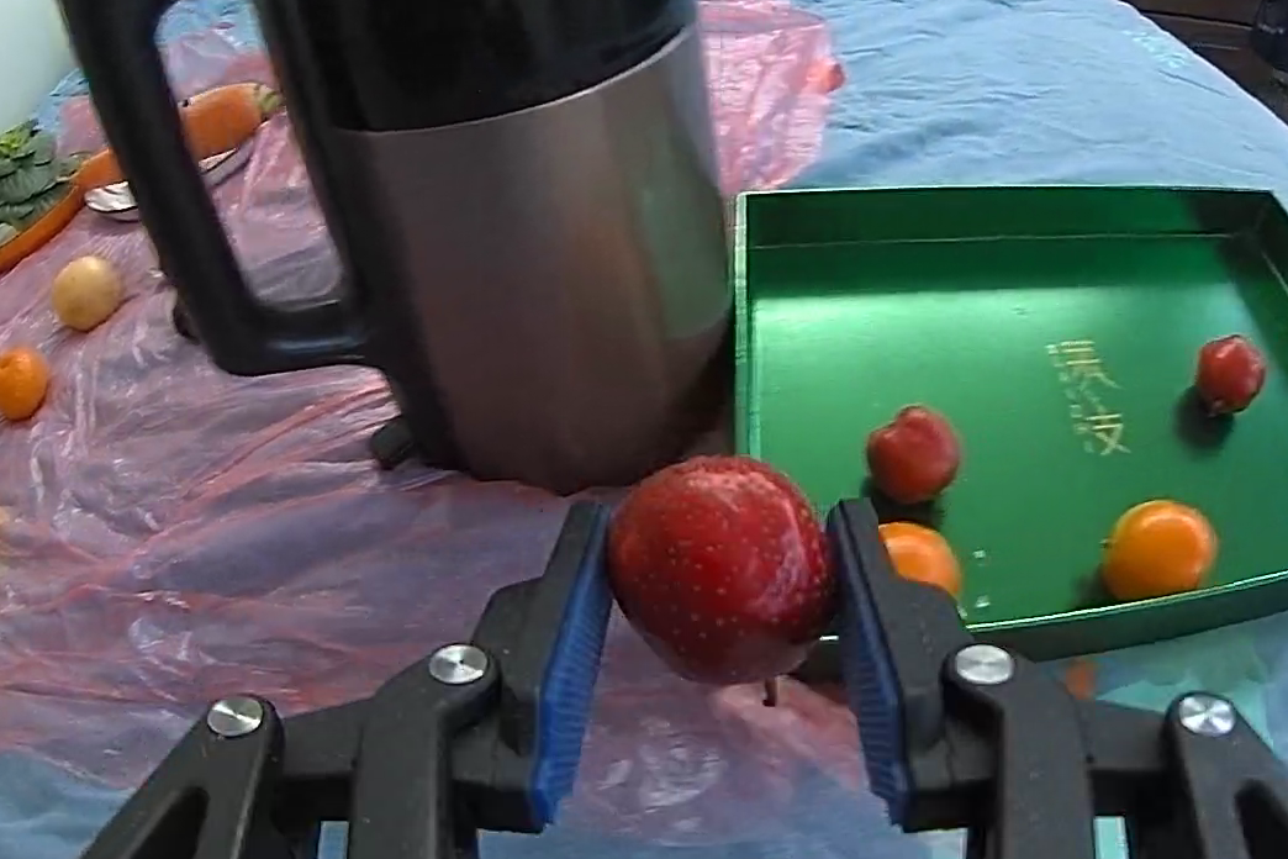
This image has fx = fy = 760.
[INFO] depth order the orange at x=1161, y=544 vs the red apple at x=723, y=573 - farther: orange
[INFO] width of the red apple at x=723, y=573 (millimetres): 31
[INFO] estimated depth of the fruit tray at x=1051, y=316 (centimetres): 32
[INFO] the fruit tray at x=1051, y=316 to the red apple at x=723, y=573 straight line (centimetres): 28
